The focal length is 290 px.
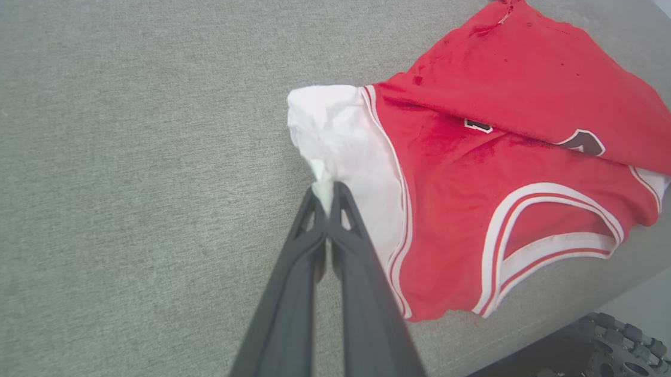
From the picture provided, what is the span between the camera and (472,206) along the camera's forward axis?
22.5cm

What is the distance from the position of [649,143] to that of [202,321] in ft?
1.328

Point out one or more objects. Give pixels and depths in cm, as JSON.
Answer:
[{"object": "garment", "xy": [470, 203], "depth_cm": 22.6}, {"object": "striped neckline", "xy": [553, 227], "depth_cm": 23.8}]

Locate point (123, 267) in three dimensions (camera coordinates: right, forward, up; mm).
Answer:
(-129, 181, -48)

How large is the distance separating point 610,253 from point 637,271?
49 millimetres

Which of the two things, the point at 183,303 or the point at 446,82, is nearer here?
the point at 183,303

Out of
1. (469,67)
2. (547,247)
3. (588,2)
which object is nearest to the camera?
(547,247)

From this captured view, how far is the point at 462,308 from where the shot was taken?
207 mm

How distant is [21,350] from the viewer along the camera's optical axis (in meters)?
0.162

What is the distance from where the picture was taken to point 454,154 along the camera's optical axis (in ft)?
0.754

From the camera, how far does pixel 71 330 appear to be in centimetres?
16.8

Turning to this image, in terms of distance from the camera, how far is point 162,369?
173 millimetres

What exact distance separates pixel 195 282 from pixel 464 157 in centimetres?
21.3

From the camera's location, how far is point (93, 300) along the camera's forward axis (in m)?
0.174

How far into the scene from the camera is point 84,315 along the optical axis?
0.563ft

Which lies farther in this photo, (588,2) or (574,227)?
(588,2)

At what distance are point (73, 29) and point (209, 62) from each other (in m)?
0.119

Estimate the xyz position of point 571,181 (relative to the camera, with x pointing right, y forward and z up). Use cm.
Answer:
(20.7, 24.8, 0.6)
